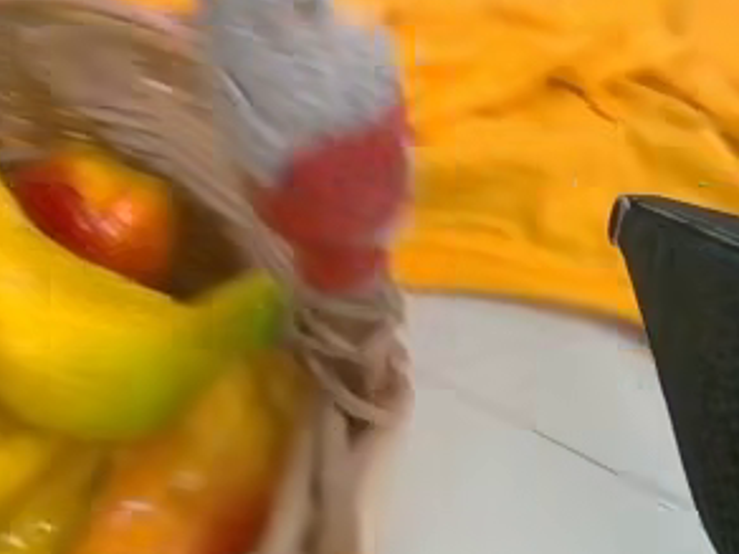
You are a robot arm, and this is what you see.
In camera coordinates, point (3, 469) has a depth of 20.4 centimeters.
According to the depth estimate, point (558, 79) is 36.1 centimeters from the camera.
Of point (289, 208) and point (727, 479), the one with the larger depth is point (289, 208).
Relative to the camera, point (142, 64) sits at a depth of 24.1 centimeters.
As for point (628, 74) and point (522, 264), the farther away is point (628, 74).
